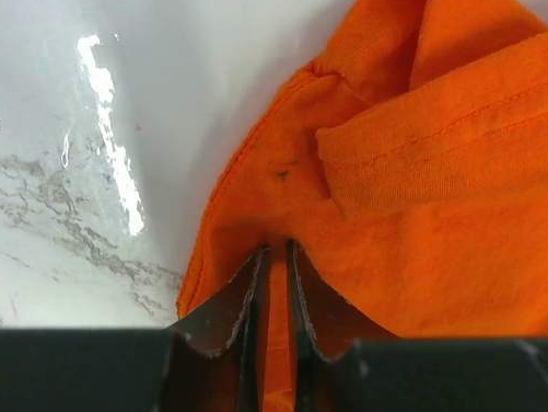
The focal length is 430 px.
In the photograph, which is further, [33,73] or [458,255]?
[458,255]

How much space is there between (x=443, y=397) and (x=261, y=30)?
104 mm

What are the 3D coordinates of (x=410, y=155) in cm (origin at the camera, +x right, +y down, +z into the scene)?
(3.6, -1.3, 11.1)

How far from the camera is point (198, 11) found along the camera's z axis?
108 millimetres

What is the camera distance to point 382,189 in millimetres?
118

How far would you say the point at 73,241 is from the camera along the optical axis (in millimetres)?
135

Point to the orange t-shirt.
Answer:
(450, 208)

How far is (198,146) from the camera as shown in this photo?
0.417 feet

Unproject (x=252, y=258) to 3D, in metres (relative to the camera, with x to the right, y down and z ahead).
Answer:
(-0.007, 0.016, 0.131)

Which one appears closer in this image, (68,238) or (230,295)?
(230,295)

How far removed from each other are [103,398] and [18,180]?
0.110m

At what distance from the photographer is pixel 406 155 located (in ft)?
0.366

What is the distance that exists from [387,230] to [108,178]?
0.094 m

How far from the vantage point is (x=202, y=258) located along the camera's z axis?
14.2 centimetres

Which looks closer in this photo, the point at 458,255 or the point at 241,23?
the point at 241,23

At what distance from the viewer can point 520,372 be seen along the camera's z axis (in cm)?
3.2

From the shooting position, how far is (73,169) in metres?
0.123

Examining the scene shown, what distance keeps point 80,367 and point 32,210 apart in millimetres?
111
